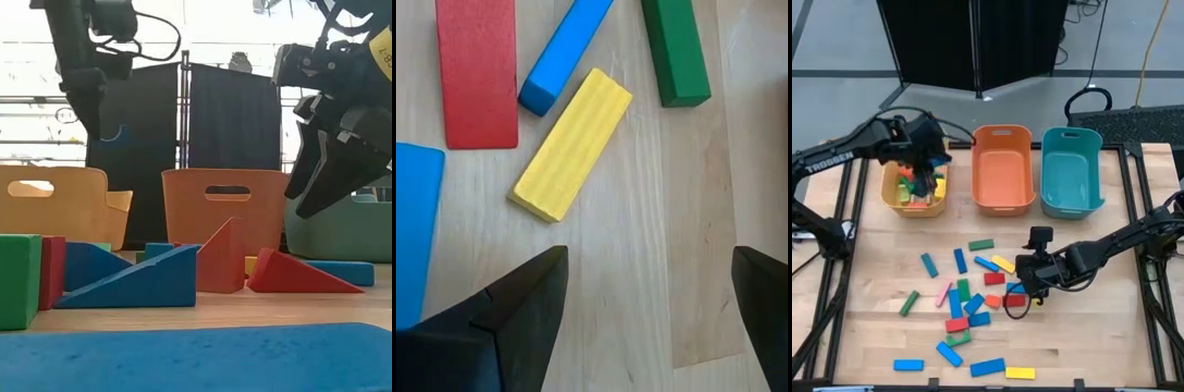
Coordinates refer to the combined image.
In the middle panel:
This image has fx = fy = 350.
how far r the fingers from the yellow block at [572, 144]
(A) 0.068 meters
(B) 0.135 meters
A
